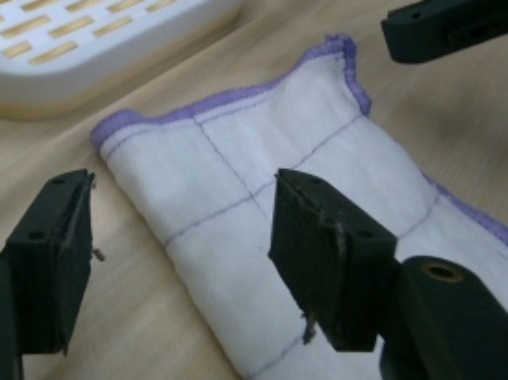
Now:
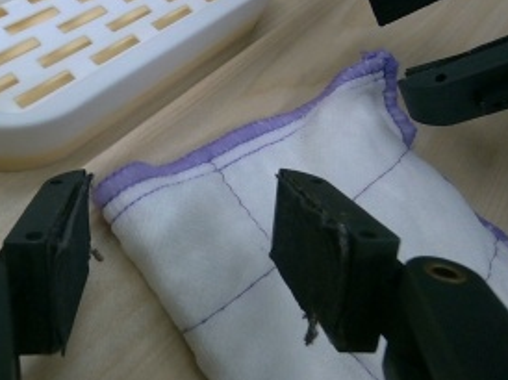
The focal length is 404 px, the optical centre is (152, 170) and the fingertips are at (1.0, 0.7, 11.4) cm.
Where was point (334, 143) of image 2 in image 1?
[297, 105]
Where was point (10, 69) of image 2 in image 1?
[25, 38]
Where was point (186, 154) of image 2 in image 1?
[171, 111]
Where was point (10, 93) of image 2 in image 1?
[25, 56]
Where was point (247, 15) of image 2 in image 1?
[227, 5]
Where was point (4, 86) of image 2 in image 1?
[20, 51]
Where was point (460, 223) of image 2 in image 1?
[406, 175]
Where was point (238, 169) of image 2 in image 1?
[215, 124]
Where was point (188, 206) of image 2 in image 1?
[172, 147]
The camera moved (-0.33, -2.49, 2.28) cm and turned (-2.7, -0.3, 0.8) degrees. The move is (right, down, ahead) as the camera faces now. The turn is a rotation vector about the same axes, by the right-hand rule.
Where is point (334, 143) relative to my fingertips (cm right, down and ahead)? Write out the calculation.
Match in image 1: (297, 105)
Lens distortion: small
With the camera's turn undone = (297, 105) rotated by (2.7, 0.3, -0.8) degrees = (300, 83)
Parallax in y = 83 - 143 = -60 px
Pixels from centre = 83 - 170 = -87 px
Depth = (focal length * move down - pixels from centre * move ahead) / parallax = (404 * (-2.49) - (-87) * 2.28) / (-60) = (-1005.96 - (-198.36)) / (-60) = -807.6 / (-60) = 13.5 cm
Right of the camera = (x - centre x) * depth / focal length = (334 - 152) * 13.5 / 404 = 6.1 cm
Down from the camera = (y - centre y) * depth / focal length = (143 - 170) * 13.5 / 404 = -0.9 cm
Offset = (right, down, depth) - fingertips = (6.1, -0.9, 13.5) - (1.0, 0.7, 11.4) = (5.1, -1.6, 2.1) cm
Between the fingers? no
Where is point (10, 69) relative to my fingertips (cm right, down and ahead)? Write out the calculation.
Match in image 1: (25, 38)
Lens distortion: small
With the camera's turn undone = (25, 38) rotated by (2.7, 0.3, -0.8) degrees = (23, 19)
Parallax in y = 19 - 69 = -50 px
Pixels from centre = 19 - 170 = -151 px
Depth = (focal length * move down - pixels from centre * move ahead) / parallax = (404 * (-2.49) - (-151) * 2.28) / (-50) = (-1005.96 - (-344.28)) / (-50) = -661.68 / (-50) = 13.2 cm
Right of the camera = (x - centre x) * depth / focal length = (10 - 152) * 13.2 / 404 = -4.6 cm
Down from the camera = (y - centre y) * depth / focal length = (69 - 170) * 13.2 / 404 = -3.3 cm
Offset = (right, down, depth) - fingertips = (-4.6, -3.3, 13.2) - (1.0, 0.7, 11.4) = (-5.6, -4.0, 1.8) cm
Between the fingers? no
